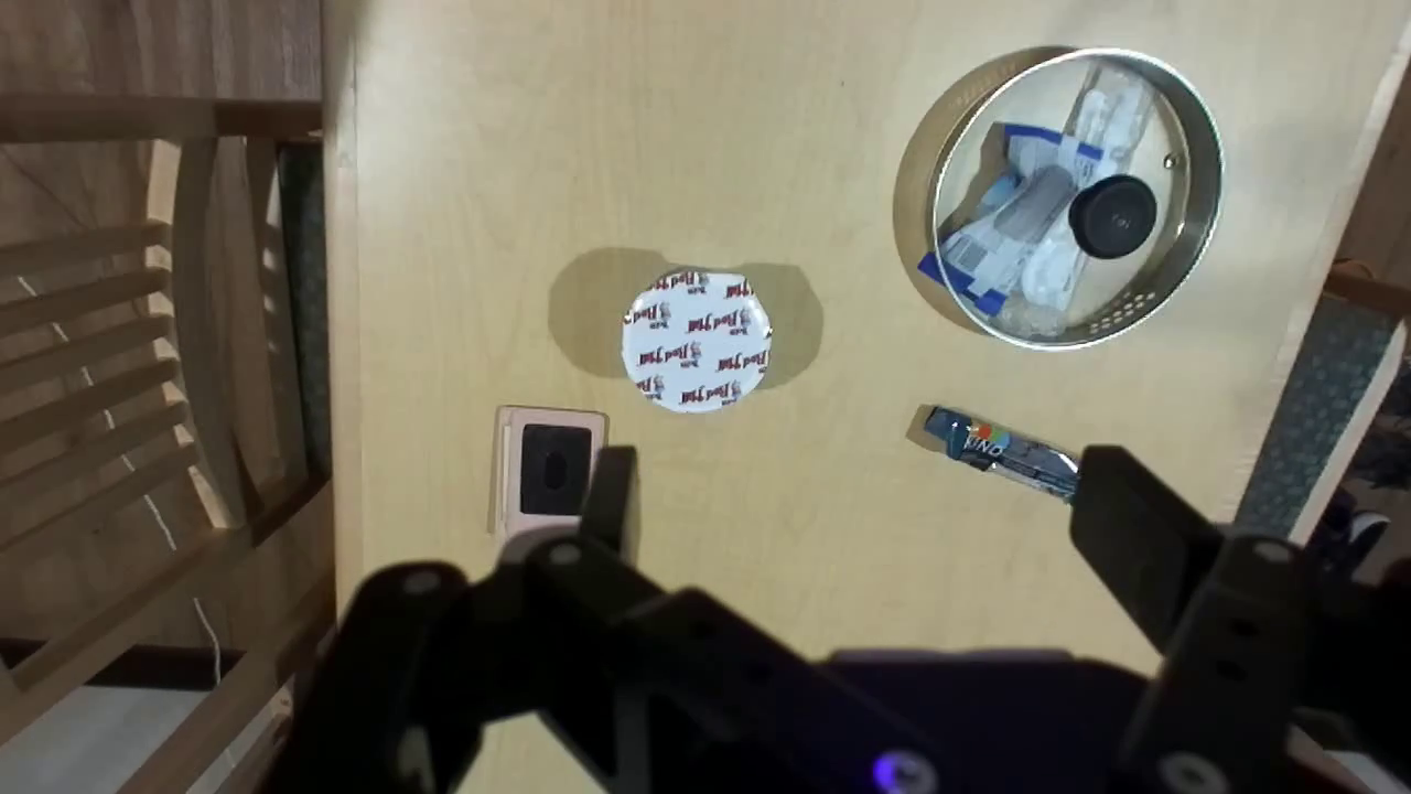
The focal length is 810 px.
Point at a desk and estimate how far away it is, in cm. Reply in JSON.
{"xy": [485, 164], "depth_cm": 55.8}
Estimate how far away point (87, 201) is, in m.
1.210
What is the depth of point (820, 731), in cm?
7.4
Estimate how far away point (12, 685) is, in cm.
64.4
